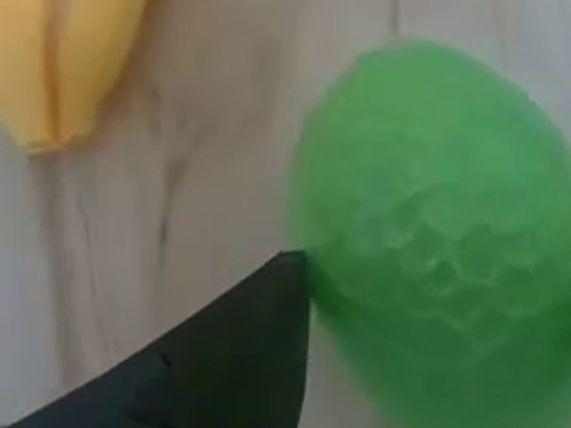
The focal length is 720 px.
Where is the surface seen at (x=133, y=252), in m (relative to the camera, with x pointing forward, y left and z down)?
(0.152, 0.030, 0.007)

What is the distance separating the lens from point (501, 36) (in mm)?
142

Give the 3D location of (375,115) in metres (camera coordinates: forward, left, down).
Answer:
(0.108, -0.014, -0.015)

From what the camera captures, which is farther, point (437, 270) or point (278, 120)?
point (278, 120)

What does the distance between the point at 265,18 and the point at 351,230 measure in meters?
0.064

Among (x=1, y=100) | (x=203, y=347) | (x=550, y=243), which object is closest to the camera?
(x=203, y=347)

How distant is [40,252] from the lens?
15.5cm

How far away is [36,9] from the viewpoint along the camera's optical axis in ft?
0.417

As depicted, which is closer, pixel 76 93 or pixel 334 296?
pixel 334 296

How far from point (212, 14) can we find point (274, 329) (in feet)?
0.289

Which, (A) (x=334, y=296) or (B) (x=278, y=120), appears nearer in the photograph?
(A) (x=334, y=296)

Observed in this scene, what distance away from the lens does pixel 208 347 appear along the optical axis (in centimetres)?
7.7

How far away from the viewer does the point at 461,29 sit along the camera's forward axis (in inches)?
5.66

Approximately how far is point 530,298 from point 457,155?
23mm

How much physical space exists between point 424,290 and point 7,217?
3.73 inches

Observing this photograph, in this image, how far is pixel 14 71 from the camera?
13.0 cm

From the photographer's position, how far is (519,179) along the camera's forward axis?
0.325 ft

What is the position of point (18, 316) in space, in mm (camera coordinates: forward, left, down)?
(155, 52, 20)

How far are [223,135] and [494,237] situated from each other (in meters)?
0.070

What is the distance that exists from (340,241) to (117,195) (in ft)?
0.207

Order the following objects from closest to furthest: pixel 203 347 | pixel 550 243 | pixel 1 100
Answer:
1. pixel 203 347
2. pixel 550 243
3. pixel 1 100

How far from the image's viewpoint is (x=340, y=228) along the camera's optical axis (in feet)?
0.350

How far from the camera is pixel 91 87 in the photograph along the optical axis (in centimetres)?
13.7
